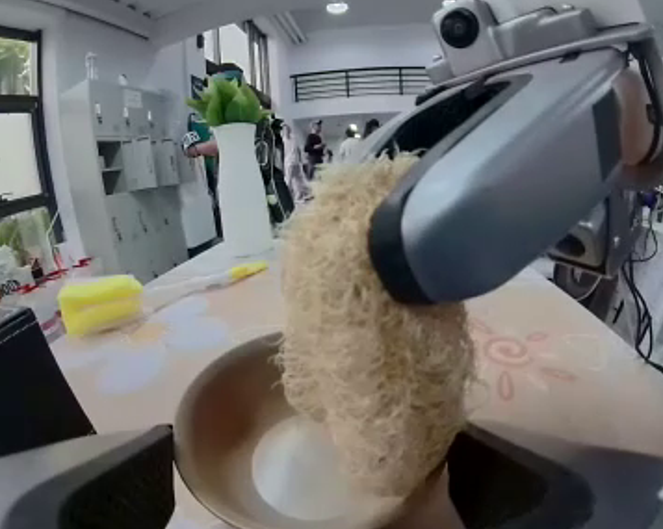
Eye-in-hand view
[INFO] est. distance pixel 270,325 to pixel 171,164 (metres): 2.820
[INFO] camera range to pixel 140,281 (metres): 2.092
[INFO] pixel 138,316 distance to camera (metres): 0.275
[INFO] estimated depth of pixel 171,164 (metres): 2.424
[INFO] straight-line distance pixel 272,283 to pixel 138,316 (metres): 0.173
